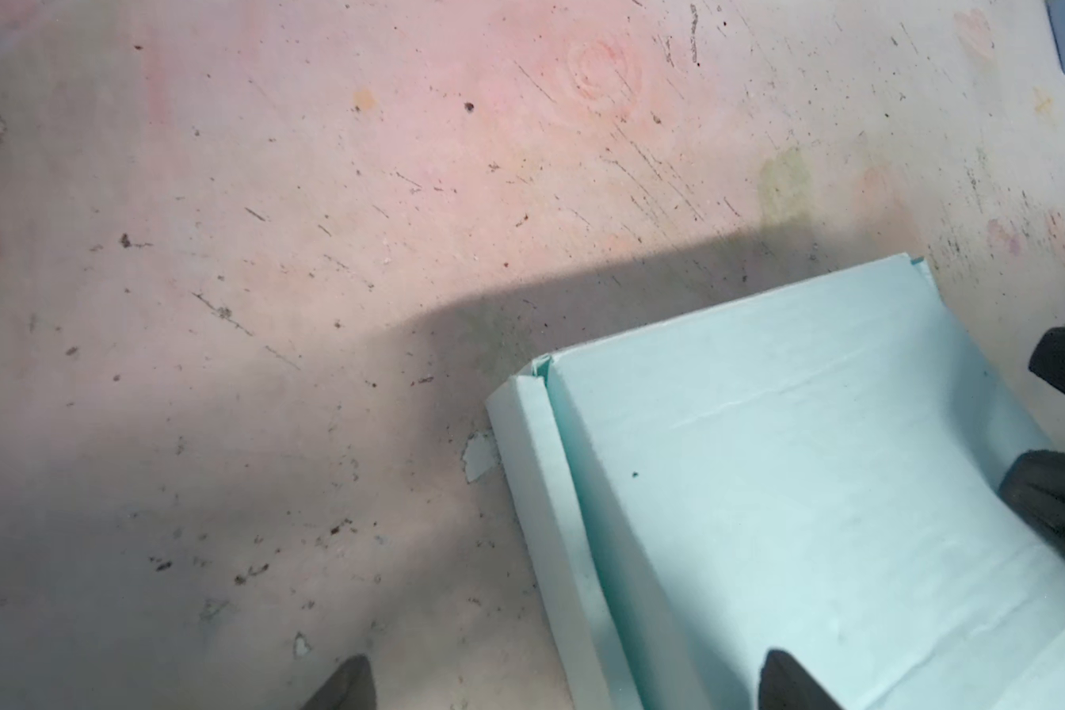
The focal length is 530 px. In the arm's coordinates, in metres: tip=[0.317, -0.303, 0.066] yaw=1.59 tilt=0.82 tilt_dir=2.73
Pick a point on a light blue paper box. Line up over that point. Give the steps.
Light blue paper box: at (760, 456)
Going straight down, the gripper lands at: (470, 625)
Error right in the picture ~ 0.054 m
Error up in the picture ~ 0.039 m
Picture right, in the arm's axes = (cos(yaw), sin(yaw)) = (cos(1.59), sin(1.59)) = (-0.019, 1.000)
Picture up, in the arm's axes = (-sin(yaw), cos(yaw)) = (-1.000, -0.019)
Move = error right * picture right + error up * picture up = 0.054 * (-0.019, 1.000) + 0.039 * (-1.000, -0.019) = (-0.040, 0.053) m
Target = tip + move = (0.317, -0.303) + (-0.040, 0.053) = (0.277, -0.250) m
Length of the move = sqrt((-0.040)**2 + 0.053**2) = 0.066 m
Lined up before the move (within 0.02 m)? 0.066 >= 0.02, so no
